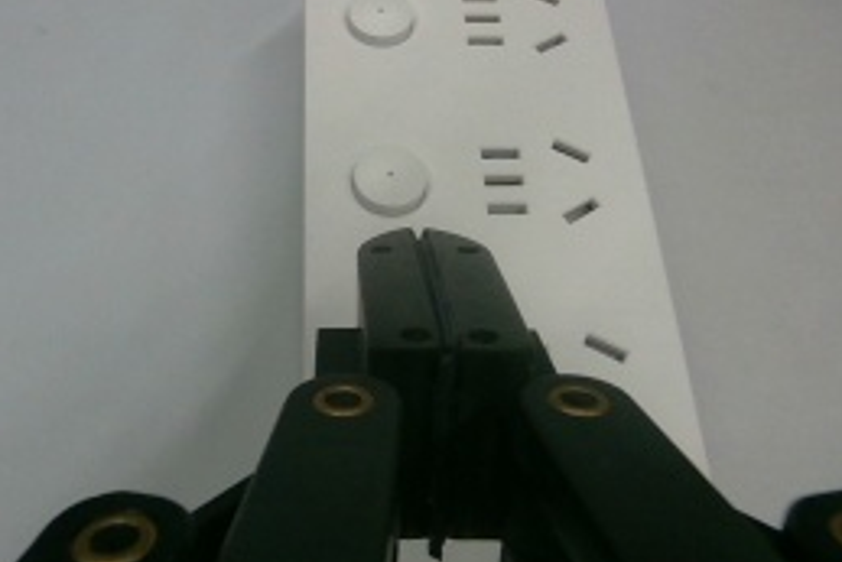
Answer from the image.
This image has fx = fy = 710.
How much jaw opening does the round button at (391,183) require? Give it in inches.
0.6in
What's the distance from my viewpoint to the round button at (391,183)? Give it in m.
0.138m
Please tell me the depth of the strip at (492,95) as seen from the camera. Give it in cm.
14.9cm
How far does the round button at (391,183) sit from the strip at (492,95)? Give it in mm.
32mm
